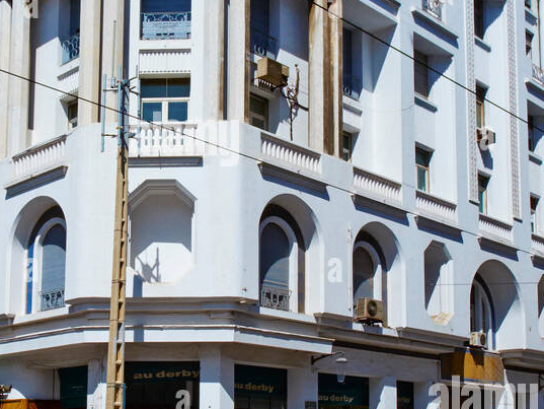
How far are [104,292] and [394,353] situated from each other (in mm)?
10258

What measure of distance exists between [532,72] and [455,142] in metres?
8.29

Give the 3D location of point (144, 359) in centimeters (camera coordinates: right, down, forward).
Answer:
(-321, 389, 2715)

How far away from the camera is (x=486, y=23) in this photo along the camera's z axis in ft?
136

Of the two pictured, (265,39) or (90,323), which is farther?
(265,39)

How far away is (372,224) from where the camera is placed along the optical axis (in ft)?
104

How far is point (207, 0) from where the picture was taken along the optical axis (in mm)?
28045

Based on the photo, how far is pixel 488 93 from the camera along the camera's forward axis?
4014 cm

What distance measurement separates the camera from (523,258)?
3916cm

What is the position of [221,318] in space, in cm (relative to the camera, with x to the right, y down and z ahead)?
(-123, 274, 2622)

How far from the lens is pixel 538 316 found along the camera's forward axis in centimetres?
4016

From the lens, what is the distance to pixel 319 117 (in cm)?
3059

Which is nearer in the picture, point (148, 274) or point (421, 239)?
point (148, 274)

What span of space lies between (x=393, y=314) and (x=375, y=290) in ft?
2.92

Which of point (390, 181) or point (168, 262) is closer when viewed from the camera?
point (168, 262)

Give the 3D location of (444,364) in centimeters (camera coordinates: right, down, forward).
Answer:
(540, 505, 3489)

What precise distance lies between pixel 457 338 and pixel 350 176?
23.8 ft

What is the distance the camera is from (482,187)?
39.2 metres

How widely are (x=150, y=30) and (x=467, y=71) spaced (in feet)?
42.7

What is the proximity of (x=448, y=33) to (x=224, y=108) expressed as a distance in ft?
40.4

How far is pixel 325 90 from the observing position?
3113 centimetres
